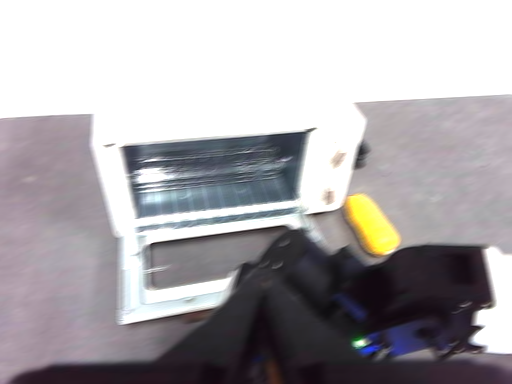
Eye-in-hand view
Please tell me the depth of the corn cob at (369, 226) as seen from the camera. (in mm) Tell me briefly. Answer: The depth is 653 mm.
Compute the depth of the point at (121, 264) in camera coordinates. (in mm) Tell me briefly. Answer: Roughly 610 mm from the viewpoint.
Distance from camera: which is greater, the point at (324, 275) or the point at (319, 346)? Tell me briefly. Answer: I think the point at (324, 275).
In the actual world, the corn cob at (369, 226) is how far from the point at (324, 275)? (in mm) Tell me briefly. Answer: approx 353 mm
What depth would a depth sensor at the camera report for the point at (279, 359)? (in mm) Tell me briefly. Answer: 91 mm.
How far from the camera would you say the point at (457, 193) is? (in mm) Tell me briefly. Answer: It's roughly 781 mm from the lens.
